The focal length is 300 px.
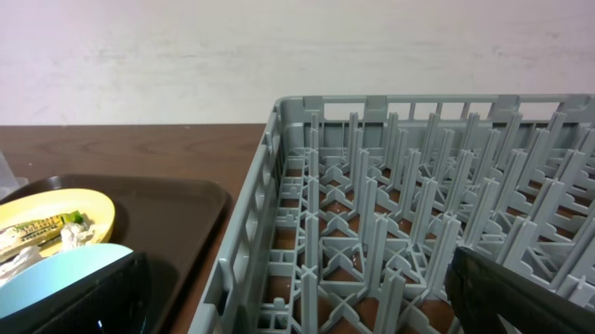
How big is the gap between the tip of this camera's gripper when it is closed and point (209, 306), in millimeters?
89

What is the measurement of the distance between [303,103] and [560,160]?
1.283ft

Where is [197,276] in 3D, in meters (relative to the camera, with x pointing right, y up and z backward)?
(-0.097, -0.110, -0.300)

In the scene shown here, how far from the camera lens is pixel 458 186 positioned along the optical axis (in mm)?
338

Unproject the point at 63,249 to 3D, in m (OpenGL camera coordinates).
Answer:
(-0.235, -0.085, -0.303)

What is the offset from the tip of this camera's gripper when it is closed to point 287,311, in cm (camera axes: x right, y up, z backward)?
(-0.6, -8.5, -15.3)

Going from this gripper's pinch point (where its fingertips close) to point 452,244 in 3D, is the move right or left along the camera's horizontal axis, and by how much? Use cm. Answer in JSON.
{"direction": "right", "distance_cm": 12.3}

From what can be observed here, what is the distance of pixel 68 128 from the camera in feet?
2.07

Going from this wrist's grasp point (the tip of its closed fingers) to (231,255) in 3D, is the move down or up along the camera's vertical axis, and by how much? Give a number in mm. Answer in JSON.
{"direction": "down", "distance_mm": 23}

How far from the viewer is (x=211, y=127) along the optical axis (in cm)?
61.0

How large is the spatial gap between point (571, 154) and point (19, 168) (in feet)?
2.51

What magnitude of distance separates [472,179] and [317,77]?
0.31 metres

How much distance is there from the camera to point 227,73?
56.8 centimetres

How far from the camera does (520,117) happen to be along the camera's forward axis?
1.425 feet

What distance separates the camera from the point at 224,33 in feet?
1.75

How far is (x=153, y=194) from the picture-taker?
417mm

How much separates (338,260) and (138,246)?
8.64 inches

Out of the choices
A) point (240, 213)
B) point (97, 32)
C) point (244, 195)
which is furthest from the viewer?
point (97, 32)

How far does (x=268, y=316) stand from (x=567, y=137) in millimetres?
515

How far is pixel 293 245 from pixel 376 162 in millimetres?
205

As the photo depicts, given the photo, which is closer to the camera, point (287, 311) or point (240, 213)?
point (240, 213)

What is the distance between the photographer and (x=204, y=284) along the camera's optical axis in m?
0.29

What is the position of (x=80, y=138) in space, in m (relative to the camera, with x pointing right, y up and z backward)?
(-0.420, 0.053, -0.587)

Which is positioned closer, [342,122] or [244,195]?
[244,195]

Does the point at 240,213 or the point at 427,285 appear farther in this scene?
the point at 427,285

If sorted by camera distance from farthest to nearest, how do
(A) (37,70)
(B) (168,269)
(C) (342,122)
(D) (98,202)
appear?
1. (A) (37,70)
2. (C) (342,122)
3. (D) (98,202)
4. (B) (168,269)

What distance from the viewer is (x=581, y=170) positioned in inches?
16.40
